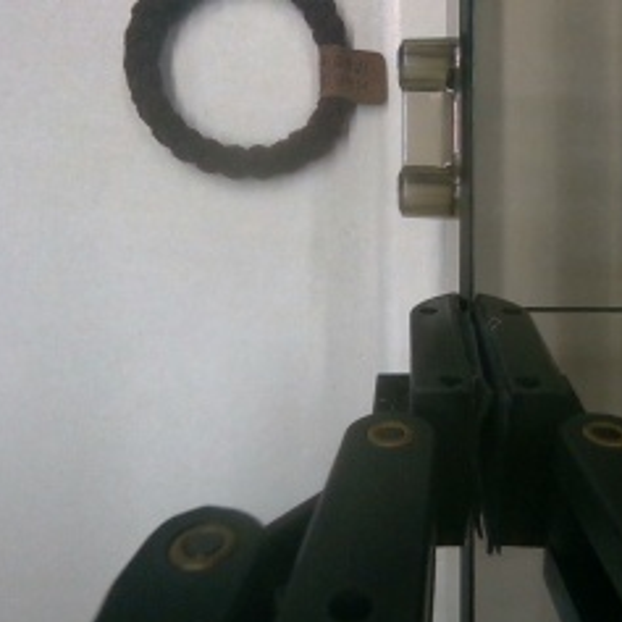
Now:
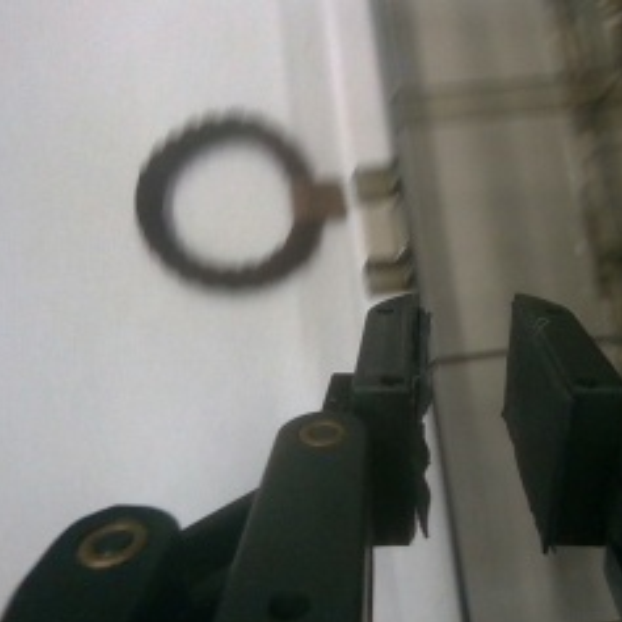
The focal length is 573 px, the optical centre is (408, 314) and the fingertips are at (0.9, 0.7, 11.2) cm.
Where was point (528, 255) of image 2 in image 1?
[601, 182]
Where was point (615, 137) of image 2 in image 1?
out of view
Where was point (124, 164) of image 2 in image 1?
out of view
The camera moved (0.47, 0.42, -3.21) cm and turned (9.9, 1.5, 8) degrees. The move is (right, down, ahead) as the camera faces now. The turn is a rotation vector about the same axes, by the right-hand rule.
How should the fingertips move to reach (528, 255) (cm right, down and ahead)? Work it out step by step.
Match in image 1: (601, 182)
Lens distortion: small
Without the rotation = (601, 182) rotated by (-9.9, -1.5, -8) degrees = (567, 260)
Disparity in x = 567 - 528 = 39 px
Pixels from centre = 567 - 408 = 159 px
Depth = (focal length * move right - pixels from centre * move ahead) / disparity = (573 * 0.47 - 159 * (-3.21)) / 39 = (269.31 - (-510.39)) / 39 = 779.7 / 39 = 20.0 cm
Right of the camera = (x - centre x) * depth / focal length = (528 - 408) * 20.0 / 573 = 4.2 cm
Down from the camera = (y - centre y) * depth / focal length = (255 - 314) * 20.0 / 573 = -2.1 cm
Offset = (right, down, depth) - fingertips = (4.2, -2.1, 20.0) - (0.9, 0.7, 11.2) = (3.3, -2.8, 8.8) cm
Is that point where the fingertips would close? no
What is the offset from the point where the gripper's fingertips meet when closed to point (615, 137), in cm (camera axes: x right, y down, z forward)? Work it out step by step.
Match in image 1: out of view, so can't triangulate
Estimated depth: about 18.4 cm
Right of the camera = (x - centre x) * depth / focal length = (615 - 408) * 18.4 / 573 = 6.6 cm
Down from the camera = (y - centre y) * depth / focal length = (137 - 314) * 18.4 / 573 = -5.7 cm
Offset = (right, down, depth) - fingertips = (6.6, -5.7, 18.4) - (0.9, 0.7, 11.2) = (5.7, -6.4, 7.2) cm
Is that point where the fingertips would close? no
